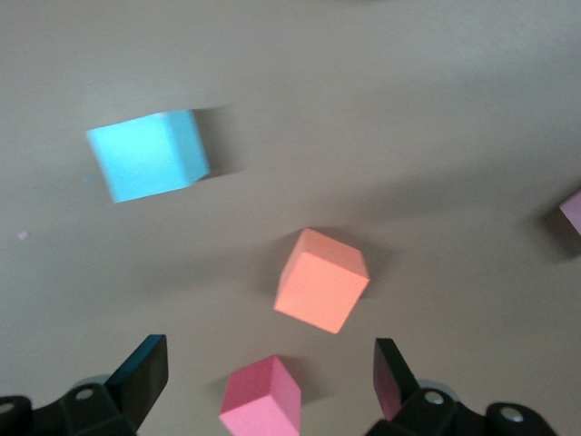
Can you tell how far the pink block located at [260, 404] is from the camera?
About 343 mm.
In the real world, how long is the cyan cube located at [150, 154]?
About 85 mm.
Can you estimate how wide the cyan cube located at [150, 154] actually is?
About 57 mm.
